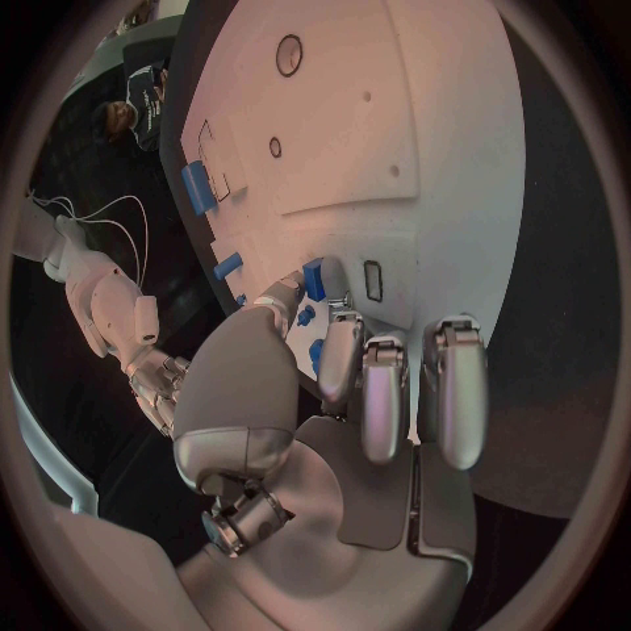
Operator: How far off is the spot at column 421, row 183 from whoever took this picture?
Robot: Looks like 7.2 centimeters.
Operator: What's the distance between the spot at column 380, row 216 and the spot at column 214, row 153?
Robot: Around 16.8 centimeters.
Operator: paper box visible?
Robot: no
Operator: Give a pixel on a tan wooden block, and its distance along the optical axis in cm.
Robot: I can't see the tan wooden block here.
